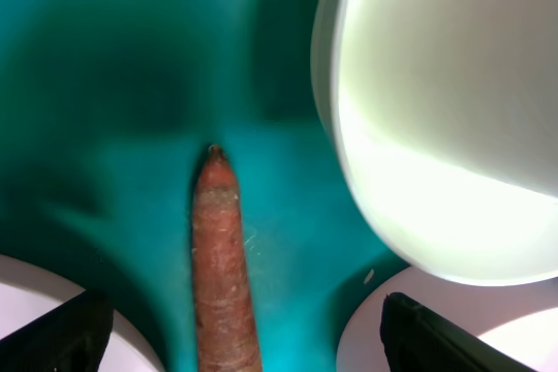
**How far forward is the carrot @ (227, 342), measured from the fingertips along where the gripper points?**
12 mm.

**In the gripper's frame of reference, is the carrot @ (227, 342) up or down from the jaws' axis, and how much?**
30 mm down.

